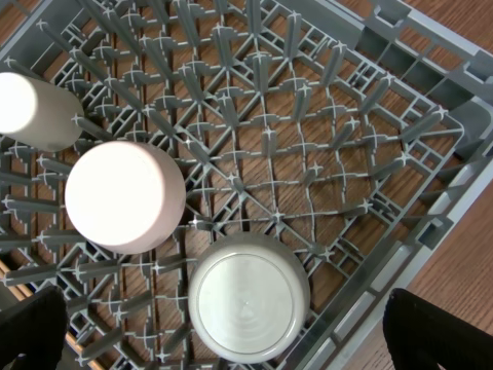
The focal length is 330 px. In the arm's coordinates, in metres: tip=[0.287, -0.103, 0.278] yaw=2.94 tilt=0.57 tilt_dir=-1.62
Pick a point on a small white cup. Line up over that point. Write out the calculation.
Small white cup: at (27, 108)
Going straight down, the gripper lands at: (246, 255)
Offset right in the picture ≈ -0.200 m
Offset up in the picture ≈ 0.130 m
Picture right, in the arm's axes = (cos(yaw), sin(yaw)) = (cos(2.94), sin(2.94)) = (-0.980, 0.200)
Picture up, in the arm's axes = (-sin(yaw), cos(yaw)) = (-0.200, -0.980)
Move = offset right * picture right + offset up * picture up = -0.200 * (-0.980, 0.200) + 0.130 * (-0.200, -0.980) = (0.170, -0.167) m
Target = tip + move = (0.287, -0.103) + (0.170, -0.167) = (0.457, -0.270) m
Length of the move = sqrt(0.170^2 + (-0.167)^2) = 0.238 m
Already lined up (within 0.02 m)? 0.238 >= 0.02, so no
